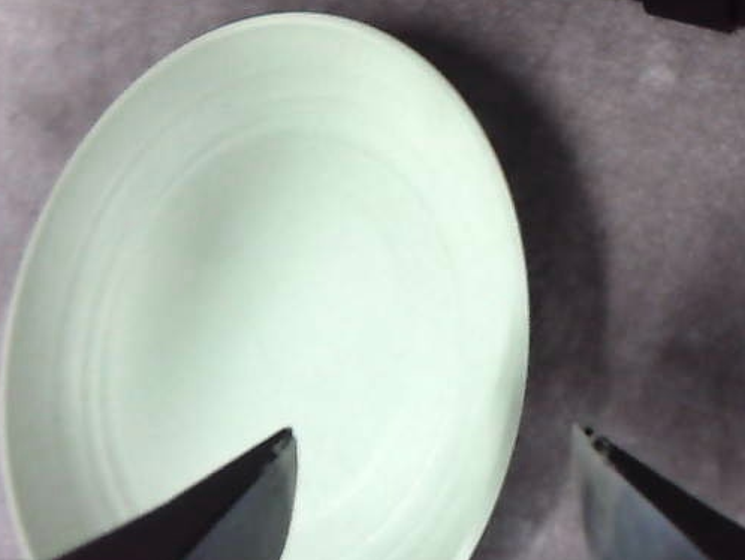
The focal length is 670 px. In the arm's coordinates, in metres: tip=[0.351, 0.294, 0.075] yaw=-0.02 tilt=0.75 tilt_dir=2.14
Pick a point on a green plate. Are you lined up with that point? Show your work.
Green plate: pixel (258, 319)
Where the gripper would land if lowered straight down: (552, 478)
Error right in the picture ~ -0.097 m
Error up in the picture ~ 0.050 m
Picture right, in the arm's axes = (cos(yaw), sin(yaw)) = (cos(-0.02), sin(-0.02)) = (1.000, -0.020)
Picture up, in the arm's axes = (-sin(yaw), cos(yaw)) = (0.020, 1.000)
Move = error right * picture right + error up * picture up = -0.097 * (1.000, -0.020) + 0.050 * (0.020, 1.000) = (-0.096, 0.052) m
Target = tip + move = (0.351, 0.294) + (-0.096, 0.052) = (0.255, 0.346) m
Length of the move = sqrt((-0.096)**2 + 0.052**2) = 0.109 m
Lined up (within 0.02 m)? 0.109 >= 0.02, so no
